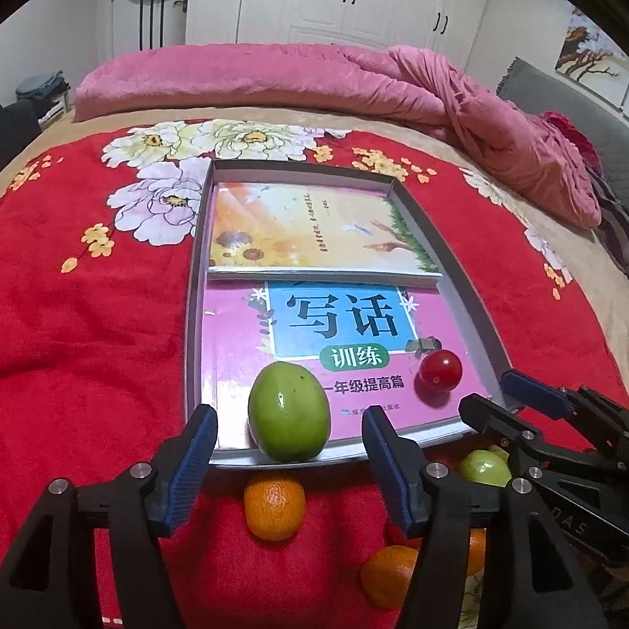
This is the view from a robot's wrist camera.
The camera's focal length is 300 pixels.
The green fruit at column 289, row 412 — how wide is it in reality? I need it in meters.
Approx. 0.042m
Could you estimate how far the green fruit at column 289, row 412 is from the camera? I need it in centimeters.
Approx. 14.1cm
